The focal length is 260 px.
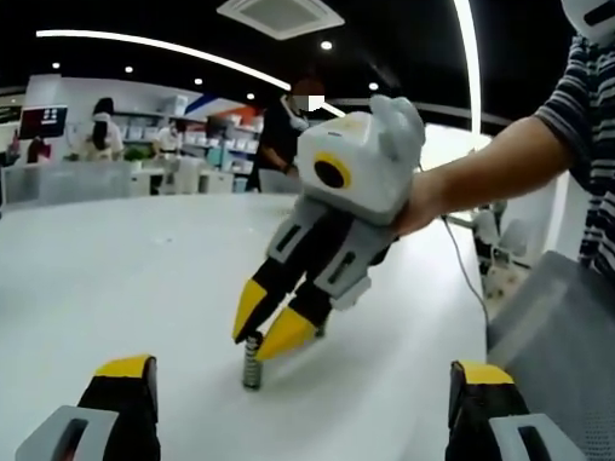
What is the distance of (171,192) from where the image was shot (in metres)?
2.552

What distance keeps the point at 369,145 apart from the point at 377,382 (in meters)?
0.208

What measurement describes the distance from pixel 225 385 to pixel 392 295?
312mm

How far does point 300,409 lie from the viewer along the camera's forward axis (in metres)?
0.168

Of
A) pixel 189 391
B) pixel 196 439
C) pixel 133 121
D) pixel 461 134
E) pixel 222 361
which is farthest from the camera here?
pixel 461 134

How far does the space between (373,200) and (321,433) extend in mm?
173

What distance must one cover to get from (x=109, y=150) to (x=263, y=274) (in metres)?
2.418

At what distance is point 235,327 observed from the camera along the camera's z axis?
17.4cm

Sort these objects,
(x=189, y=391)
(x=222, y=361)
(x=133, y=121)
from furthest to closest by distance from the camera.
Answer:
1. (x=133, y=121)
2. (x=222, y=361)
3. (x=189, y=391)

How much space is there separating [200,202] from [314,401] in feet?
3.075

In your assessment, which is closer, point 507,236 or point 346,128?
point 346,128

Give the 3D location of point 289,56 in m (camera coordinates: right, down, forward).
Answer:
(-0.290, -2.889, 3.523)

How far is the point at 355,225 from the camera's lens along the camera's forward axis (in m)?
0.187

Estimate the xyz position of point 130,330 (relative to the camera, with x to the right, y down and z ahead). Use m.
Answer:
(-0.188, 0.103, 0.208)

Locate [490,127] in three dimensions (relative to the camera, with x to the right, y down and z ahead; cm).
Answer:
(340.1, -197.2, 359.5)

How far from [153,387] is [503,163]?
1.057ft

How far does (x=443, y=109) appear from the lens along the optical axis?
387.7 cm

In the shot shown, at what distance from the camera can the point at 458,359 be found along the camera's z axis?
24.3 centimetres

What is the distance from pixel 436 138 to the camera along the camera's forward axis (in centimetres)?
429.2

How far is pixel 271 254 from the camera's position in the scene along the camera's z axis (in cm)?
19.6

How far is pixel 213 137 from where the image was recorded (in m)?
3.992

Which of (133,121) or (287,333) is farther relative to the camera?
(133,121)

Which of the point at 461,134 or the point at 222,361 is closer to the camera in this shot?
the point at 222,361
